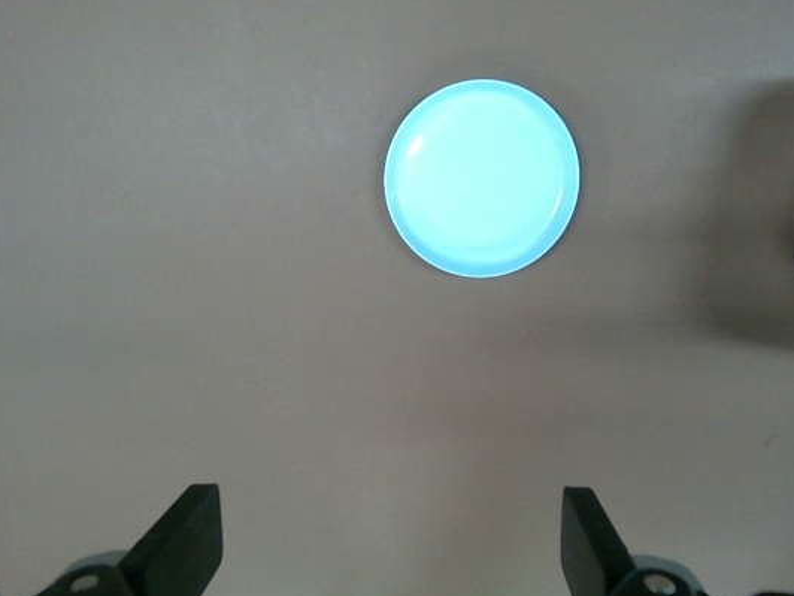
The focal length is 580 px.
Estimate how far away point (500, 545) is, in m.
0.659
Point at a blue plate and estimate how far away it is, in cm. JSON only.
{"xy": [484, 168], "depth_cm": 56.1}
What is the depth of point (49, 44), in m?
0.567
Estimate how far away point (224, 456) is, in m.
0.655
